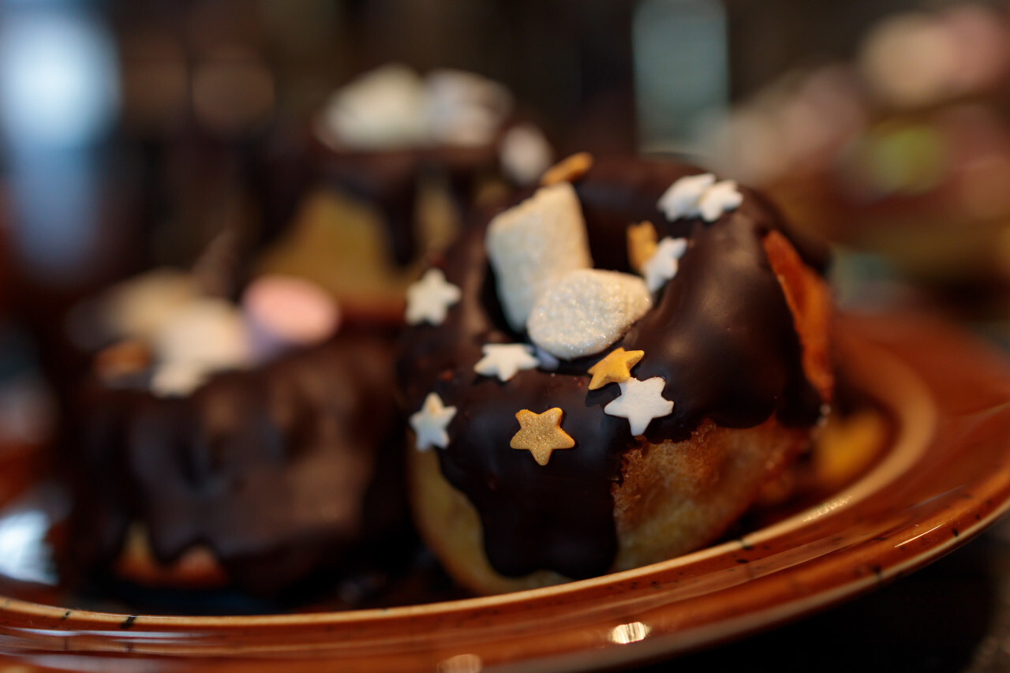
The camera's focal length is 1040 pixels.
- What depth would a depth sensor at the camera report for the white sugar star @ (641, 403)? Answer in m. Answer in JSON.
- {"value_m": 0.13}
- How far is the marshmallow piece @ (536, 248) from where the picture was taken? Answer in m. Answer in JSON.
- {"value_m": 0.16}
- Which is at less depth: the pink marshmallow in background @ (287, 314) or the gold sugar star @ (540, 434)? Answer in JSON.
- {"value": "gold sugar star"}
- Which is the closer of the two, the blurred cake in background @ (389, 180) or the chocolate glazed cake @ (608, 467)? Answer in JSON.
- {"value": "chocolate glazed cake"}
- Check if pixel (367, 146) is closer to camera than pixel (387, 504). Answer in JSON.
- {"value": false}
